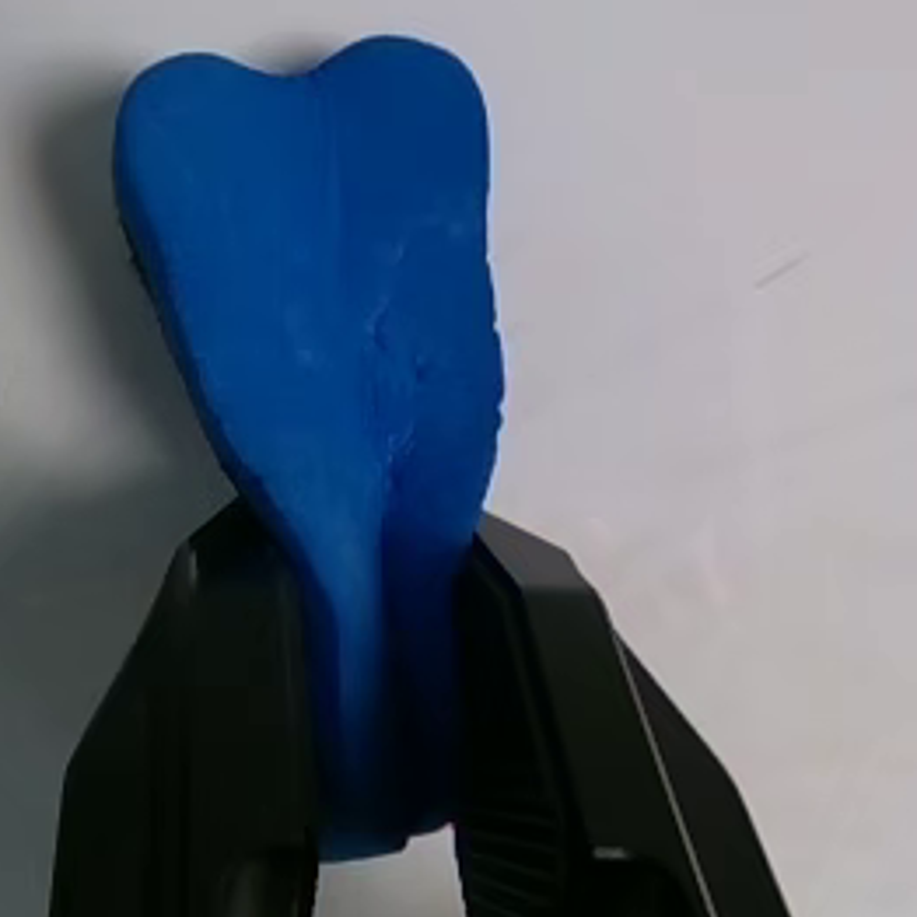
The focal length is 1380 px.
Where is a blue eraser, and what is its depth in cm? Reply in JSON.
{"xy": [302, 215], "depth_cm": 13.5}
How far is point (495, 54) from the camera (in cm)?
17.2
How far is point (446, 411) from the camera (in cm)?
13.1
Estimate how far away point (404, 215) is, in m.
0.138
